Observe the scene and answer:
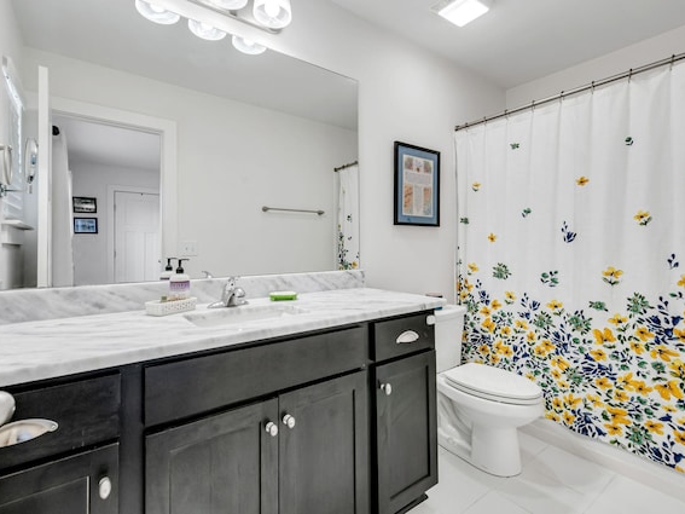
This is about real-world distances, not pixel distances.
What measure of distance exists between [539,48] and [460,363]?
2159mm

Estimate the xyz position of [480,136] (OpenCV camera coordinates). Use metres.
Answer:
(0.92, -0.81, 2.37)

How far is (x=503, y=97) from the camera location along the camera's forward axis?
9.73 ft

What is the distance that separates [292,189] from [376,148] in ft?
1.98

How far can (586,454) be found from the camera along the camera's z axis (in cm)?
192

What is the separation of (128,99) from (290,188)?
77cm

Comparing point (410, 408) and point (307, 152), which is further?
point (307, 152)

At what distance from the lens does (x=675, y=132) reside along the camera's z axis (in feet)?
5.34

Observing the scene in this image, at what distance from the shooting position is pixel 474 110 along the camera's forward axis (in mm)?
2678

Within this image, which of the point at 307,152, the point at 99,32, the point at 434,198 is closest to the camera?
the point at 99,32

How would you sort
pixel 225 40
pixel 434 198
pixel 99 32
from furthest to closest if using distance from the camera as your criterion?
pixel 434 198
pixel 225 40
pixel 99 32

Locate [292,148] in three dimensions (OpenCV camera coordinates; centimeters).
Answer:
(-26, -56, 179)

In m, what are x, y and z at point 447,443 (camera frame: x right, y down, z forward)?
(0.60, 1.07, 2.04)

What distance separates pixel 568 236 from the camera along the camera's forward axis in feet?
6.44

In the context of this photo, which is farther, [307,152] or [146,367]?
[307,152]

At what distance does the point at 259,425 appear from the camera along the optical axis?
1.00 meters

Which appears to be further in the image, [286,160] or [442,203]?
[442,203]

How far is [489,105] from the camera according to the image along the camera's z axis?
2.82 meters

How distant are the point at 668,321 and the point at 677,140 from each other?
2.67ft

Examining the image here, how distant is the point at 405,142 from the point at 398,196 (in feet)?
1.19

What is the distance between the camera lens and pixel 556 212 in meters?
2.01

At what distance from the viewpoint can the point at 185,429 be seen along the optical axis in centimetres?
87

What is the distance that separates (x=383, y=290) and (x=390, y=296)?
0.27m
